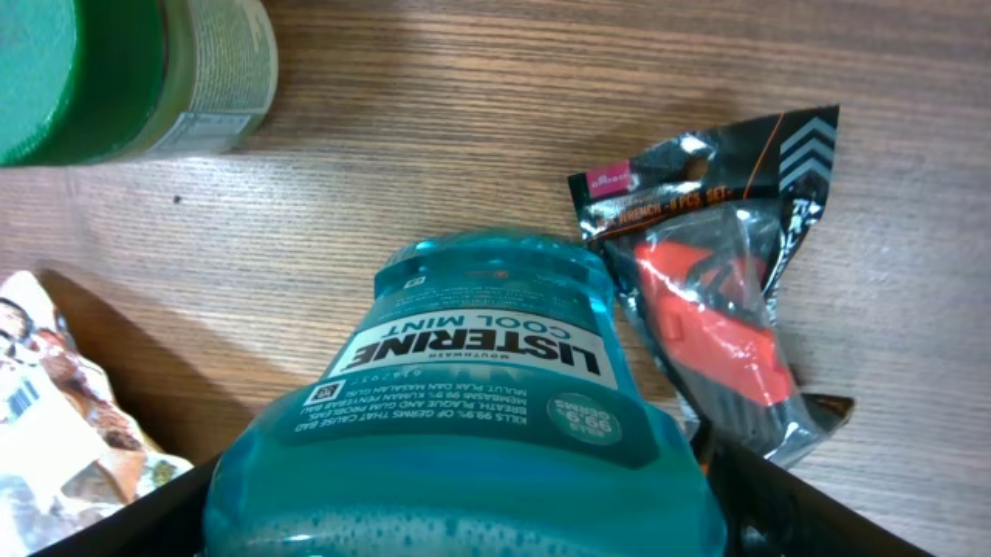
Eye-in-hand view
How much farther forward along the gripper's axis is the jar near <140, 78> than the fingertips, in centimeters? Estimated 4.5 centimeters.
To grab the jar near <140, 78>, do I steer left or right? Left.
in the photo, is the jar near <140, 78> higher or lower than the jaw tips The jar near <140, 78> is higher in the photo.
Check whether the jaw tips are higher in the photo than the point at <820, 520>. Yes.
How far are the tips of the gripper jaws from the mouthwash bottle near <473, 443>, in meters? About 0.037 meters from the mouthwash bottle near <473, 443>.
